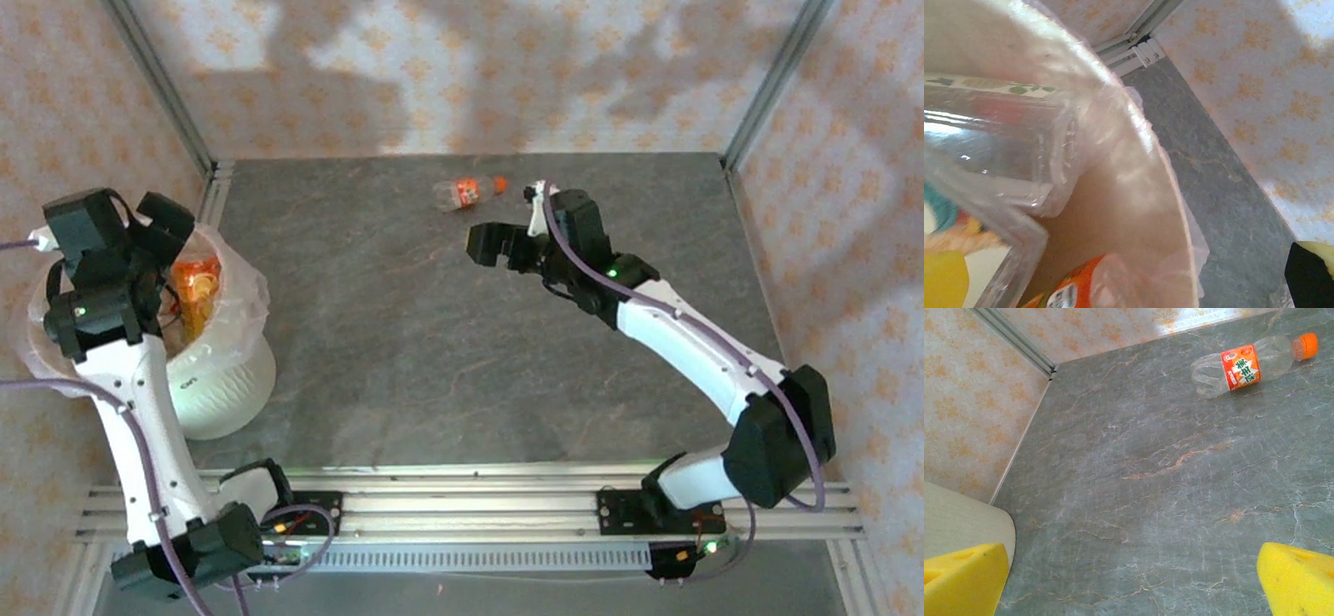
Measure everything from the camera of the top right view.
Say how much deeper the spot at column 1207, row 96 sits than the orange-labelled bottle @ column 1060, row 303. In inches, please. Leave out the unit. 20.4
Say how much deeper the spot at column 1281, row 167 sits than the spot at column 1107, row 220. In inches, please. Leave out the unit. 16.3
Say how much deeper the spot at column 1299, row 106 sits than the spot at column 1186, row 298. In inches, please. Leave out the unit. 15.5
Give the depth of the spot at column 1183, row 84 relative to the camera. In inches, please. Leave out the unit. 25.5
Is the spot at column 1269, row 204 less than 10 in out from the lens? No.
